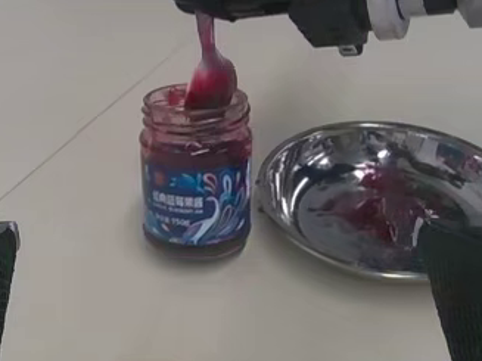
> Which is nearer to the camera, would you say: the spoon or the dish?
The spoon
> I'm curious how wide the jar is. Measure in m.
0.054 m
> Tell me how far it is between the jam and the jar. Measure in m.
0.034 m
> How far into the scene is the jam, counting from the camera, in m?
0.280 m
